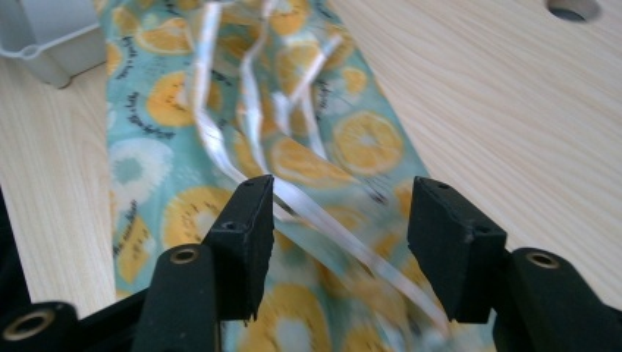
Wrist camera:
Q: Out of point [100, 307] and point [502, 121], which is closer in?
A: Point [100, 307].
Q: Report the point-to-point distance between point [145, 118] and point [502, 121]. Use mm.
A: Approximately 259 mm.
Q: Kindly provide the distance between point [100, 307] and point [374, 275]. Use mm.
A: Approximately 173 mm.
Q: What depth would a depth sensor at the camera report for point [342, 316] in mm?
A: Approximately 166 mm.
Q: Depth of point [439, 65] from the viewer in mm?
A: Approximately 284 mm.
Q: What's the depth to point [145, 118] in mm?
A: Approximately 191 mm.
Q: please estimate depth for point [374, 275]
Use mm.
A: Approximately 168 mm.
Q: What distance is point [75, 53] from the camera at in mm?
A: Approximately 287 mm.
